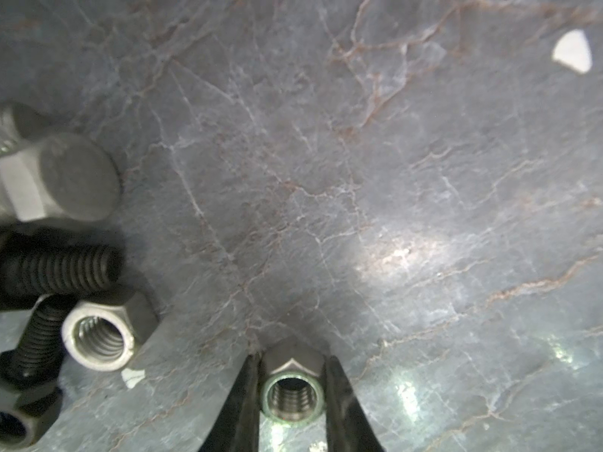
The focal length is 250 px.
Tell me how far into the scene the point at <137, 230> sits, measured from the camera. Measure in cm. 8.2 centimeters.
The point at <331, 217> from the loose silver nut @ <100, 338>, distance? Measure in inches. 3.5 inches.
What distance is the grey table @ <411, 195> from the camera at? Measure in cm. 8.4 centimeters.
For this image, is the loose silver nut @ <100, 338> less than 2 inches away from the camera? Nope.
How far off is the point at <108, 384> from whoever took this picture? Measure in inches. 3.8 inches.
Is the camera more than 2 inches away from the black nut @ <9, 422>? Yep.
